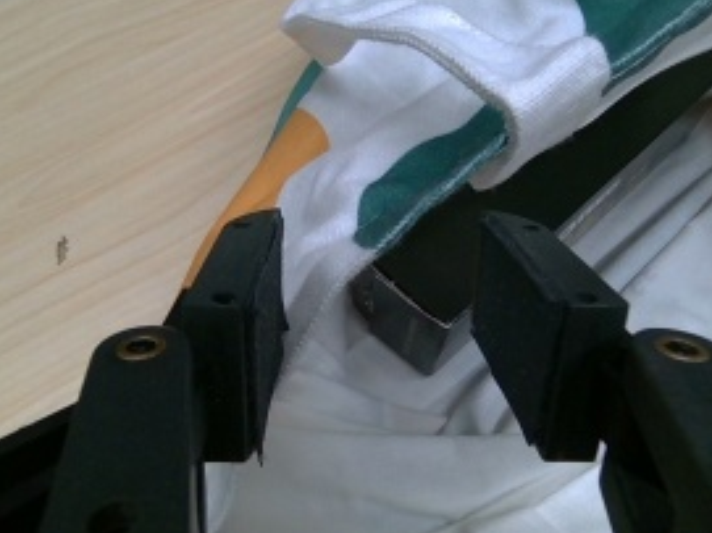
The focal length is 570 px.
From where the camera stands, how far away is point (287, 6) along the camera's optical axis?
349mm

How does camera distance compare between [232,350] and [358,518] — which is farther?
[358,518]

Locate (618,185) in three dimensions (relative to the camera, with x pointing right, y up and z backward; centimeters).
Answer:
(10.5, 3.3, -23.0)

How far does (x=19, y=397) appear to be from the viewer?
235mm

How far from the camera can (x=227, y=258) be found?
0.091m

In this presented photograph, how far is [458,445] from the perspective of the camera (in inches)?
7.23

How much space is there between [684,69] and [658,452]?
0.734 ft

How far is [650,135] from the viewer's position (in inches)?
8.67

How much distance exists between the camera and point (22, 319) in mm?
253

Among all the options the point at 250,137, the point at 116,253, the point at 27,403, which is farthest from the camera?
the point at 250,137

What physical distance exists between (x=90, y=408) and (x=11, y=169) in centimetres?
28.6

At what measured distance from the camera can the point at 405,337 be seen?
0.707ft

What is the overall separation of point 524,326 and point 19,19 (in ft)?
1.297

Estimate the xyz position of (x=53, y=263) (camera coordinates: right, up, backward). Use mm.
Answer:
(-143, 1, -266)

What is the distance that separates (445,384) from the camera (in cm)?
22.9

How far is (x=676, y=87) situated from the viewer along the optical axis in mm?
231

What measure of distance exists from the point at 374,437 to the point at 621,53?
12.7cm

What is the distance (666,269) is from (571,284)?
0.180 metres

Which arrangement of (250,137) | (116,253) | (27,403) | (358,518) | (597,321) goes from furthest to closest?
(250,137) > (116,253) > (27,403) > (358,518) > (597,321)

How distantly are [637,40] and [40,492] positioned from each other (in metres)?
0.143

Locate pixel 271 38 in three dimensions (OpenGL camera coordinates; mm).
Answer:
(-50, 136, -336)

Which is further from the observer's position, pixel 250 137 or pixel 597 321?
pixel 250 137
